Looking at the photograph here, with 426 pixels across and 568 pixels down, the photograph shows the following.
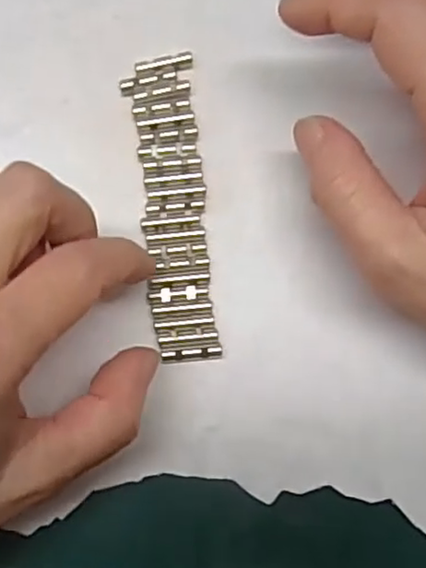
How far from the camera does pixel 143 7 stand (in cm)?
24.1

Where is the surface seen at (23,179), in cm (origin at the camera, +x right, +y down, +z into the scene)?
(-5.0, -2.7, 16.9)

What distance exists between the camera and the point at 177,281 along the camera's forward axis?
221 mm

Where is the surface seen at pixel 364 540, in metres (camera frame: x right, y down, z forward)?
(0.047, 0.082, 0.218)

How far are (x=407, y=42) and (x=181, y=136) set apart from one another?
3.22 inches

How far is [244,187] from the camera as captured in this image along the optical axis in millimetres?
230

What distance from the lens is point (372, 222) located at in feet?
0.63

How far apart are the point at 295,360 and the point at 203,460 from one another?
0.04 metres

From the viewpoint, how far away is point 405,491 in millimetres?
218

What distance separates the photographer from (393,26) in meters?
0.17

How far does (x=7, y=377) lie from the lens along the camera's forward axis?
151 mm

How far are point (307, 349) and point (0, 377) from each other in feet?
0.36

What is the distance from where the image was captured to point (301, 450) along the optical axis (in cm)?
21.9

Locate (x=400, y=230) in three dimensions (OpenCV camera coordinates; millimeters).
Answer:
(50, -14, 190)

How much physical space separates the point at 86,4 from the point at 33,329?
0.462 feet

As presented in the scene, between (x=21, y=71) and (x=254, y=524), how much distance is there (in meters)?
0.18

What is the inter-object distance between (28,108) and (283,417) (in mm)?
139

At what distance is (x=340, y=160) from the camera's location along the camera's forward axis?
19.8 centimetres
